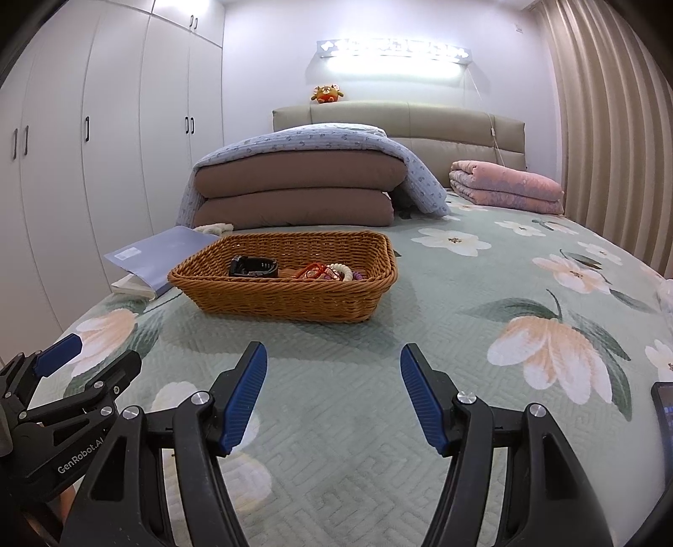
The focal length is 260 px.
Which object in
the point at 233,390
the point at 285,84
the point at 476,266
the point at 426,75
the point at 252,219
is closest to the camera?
the point at 233,390

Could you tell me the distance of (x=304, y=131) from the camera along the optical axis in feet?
2.101

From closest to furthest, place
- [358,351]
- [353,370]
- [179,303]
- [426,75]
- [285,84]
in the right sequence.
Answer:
[353,370]
[358,351]
[179,303]
[426,75]
[285,84]

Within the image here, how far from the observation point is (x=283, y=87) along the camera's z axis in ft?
5.152

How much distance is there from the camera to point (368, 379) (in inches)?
8.60

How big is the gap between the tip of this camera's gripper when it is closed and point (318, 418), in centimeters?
9.0

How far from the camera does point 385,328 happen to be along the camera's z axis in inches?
11.19

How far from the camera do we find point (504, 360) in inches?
8.38

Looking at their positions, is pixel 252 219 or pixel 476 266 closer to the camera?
pixel 476 266

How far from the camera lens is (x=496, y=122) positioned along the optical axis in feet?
4.378

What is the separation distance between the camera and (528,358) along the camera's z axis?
8.19 inches

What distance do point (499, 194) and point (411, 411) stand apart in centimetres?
126.7

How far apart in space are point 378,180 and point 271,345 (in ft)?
1.867

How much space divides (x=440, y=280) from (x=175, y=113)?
1789 mm

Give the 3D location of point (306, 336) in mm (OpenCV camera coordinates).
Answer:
(-31, 61, 275)

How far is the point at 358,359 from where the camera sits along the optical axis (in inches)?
9.53

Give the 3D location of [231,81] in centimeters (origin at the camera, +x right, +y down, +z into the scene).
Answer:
(-87.6, -166.8, 156.2)

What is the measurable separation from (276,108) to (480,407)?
2.154 meters

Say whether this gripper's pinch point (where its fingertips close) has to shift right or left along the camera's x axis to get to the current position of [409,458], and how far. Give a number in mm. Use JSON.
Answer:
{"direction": "right", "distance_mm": 50}

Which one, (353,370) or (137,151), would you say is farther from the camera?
(137,151)

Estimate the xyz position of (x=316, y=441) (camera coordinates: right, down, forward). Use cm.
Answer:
(-1.4, 11.7, 16.3)

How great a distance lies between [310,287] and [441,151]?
1.680 m

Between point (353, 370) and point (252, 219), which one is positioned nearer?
point (353, 370)

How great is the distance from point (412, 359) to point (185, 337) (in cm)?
28.1

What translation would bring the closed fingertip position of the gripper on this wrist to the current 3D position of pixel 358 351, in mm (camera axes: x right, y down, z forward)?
(22, 34, 122)

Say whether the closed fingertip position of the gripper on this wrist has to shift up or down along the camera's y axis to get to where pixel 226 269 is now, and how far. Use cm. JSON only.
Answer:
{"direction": "up", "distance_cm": 5.6}

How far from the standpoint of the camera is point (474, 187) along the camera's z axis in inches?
43.16
